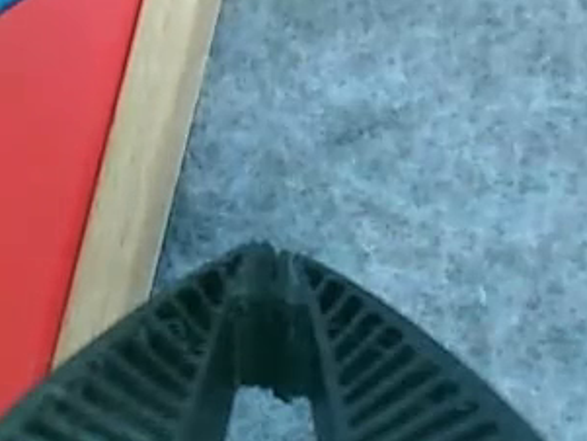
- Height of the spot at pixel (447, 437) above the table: 4 cm
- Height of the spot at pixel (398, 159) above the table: 0 cm
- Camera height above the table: 14 cm
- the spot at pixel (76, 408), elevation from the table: 5 cm
